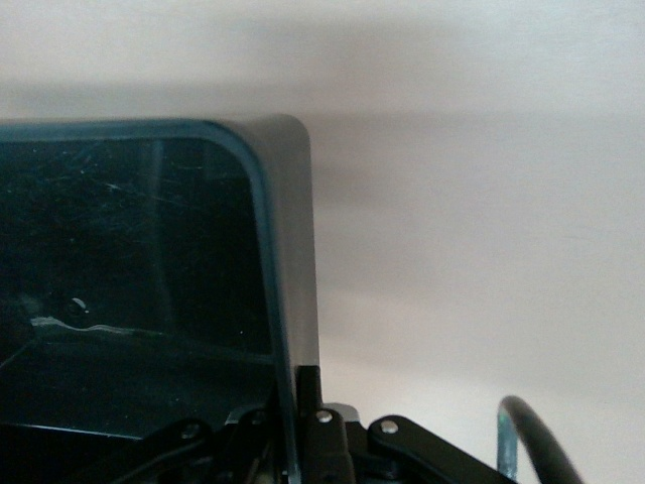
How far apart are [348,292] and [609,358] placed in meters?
0.255

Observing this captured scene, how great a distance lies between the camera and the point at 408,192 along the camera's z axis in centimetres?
34.0

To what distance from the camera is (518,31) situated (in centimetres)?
26.4

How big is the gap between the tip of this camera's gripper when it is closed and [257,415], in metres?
0.048

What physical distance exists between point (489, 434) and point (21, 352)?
18.40 inches

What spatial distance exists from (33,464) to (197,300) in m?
0.166

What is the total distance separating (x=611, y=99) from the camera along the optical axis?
10.58 inches

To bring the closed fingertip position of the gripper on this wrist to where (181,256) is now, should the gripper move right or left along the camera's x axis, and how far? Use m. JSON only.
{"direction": "left", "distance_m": 0.070}

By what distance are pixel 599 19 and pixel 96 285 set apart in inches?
14.16

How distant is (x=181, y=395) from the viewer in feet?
0.842

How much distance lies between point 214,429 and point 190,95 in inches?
10.90

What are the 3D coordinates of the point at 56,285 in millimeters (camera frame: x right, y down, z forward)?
(-165, 26, 238)

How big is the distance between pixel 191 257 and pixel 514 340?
0.322 m

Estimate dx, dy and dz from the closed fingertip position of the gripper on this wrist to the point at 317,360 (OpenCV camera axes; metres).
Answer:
(0.007, 0.006, 0.055)

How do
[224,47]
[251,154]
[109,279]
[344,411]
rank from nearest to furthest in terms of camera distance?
[251,154], [344,411], [109,279], [224,47]

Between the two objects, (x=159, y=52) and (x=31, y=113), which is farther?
(x=31, y=113)

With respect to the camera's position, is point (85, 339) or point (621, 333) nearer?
point (85, 339)

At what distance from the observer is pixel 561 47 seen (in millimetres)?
262

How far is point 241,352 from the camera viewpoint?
0.787 ft

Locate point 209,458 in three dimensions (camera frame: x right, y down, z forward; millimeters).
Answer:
(-32, 59, 106)

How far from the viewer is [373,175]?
1.118ft

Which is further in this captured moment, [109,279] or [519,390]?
[519,390]

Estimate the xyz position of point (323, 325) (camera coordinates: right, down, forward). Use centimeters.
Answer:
(-0.2, 9.2, 43.9)

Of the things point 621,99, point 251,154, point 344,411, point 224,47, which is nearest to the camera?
point 251,154

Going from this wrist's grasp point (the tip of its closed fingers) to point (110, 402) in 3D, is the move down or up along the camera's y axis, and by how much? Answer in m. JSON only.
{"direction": "down", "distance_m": 0.050}

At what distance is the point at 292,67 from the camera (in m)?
0.314

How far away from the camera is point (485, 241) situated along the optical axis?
34.3cm
